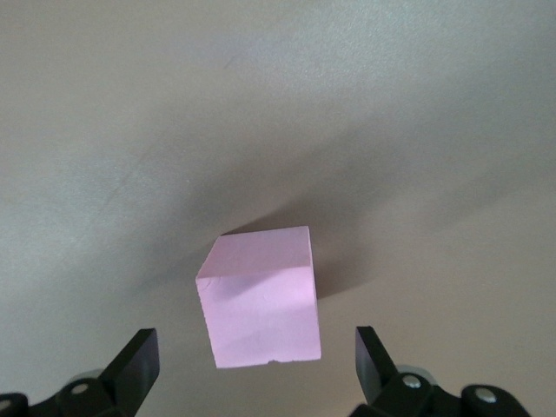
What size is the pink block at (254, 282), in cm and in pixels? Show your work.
Actual span ≈ 8.1 cm
Edges: (250, 233), (263, 363)
Apparent span = sqrt((263 - 250)^2 + (363 - 233)^2) = 131 px
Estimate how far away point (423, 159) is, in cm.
21.2
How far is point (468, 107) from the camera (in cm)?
20.1
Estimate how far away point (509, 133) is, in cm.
20.4
